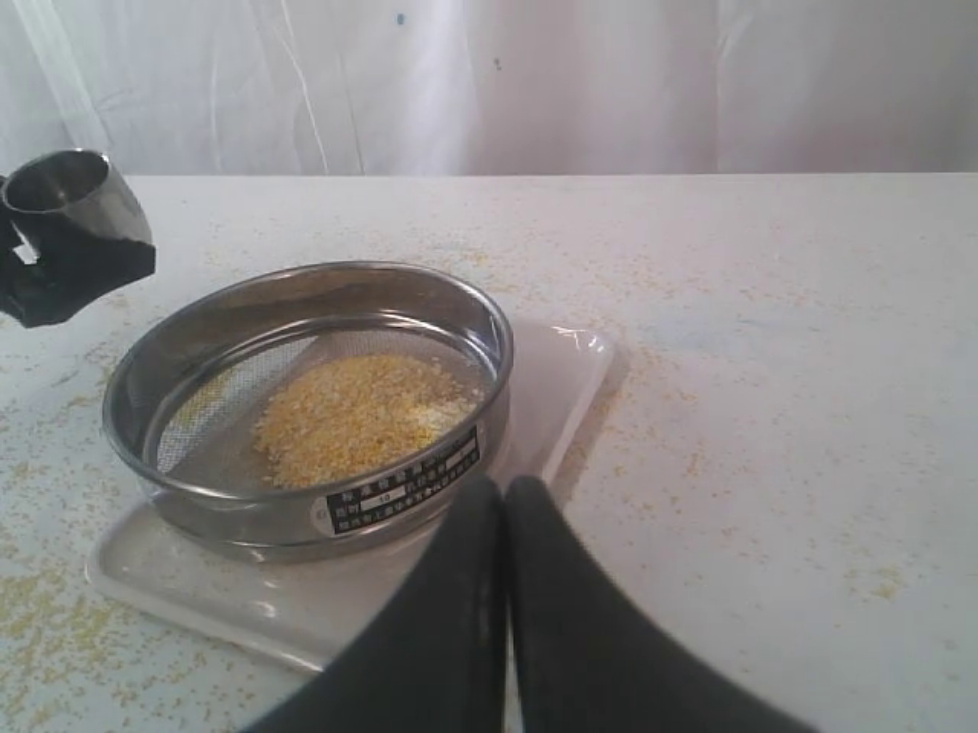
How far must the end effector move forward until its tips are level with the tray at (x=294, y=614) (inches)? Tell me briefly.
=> Close to 6.3 inches.
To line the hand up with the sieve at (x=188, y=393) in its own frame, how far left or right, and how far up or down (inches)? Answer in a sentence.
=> The gripper should go 6.7 inches left and 4.3 inches down.
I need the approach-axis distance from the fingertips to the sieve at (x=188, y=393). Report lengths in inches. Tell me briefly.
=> Close to 11.7 inches.
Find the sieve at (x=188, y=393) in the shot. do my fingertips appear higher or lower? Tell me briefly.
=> The fingertips are lower in the shot.
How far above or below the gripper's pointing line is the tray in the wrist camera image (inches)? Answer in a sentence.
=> Move 5.8 inches down.
